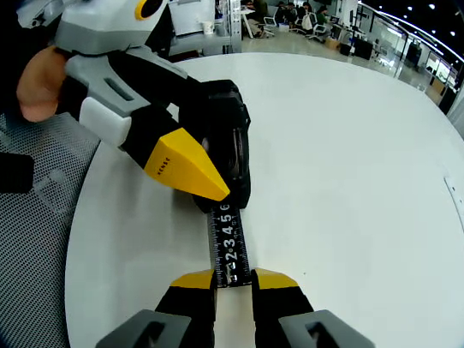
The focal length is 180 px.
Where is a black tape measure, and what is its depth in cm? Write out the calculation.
Pixel: (229, 252)
Endpoints: (211, 248), (244, 242)
Size in pixels = √((244 − 211)² + (248 − 242)²) = 34 px
Actual size ≈ 2.3 cm
Depth = focal length × actual size ÷ size in pixels = 180 × 2.3 ÷ 34 = 12.2 cm
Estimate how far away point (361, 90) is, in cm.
28.2
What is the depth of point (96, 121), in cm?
7.2
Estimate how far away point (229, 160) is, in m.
0.118
